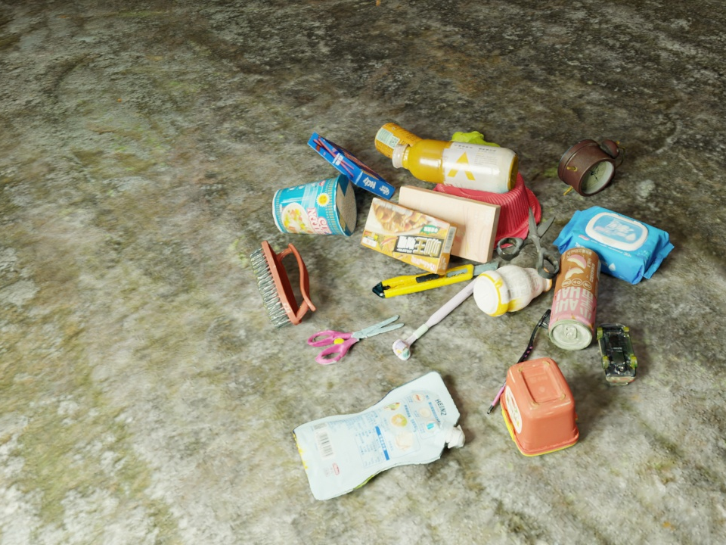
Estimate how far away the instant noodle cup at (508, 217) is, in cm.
109.8
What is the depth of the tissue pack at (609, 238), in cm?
101.2
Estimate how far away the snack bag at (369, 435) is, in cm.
80.6
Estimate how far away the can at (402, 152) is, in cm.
120.4
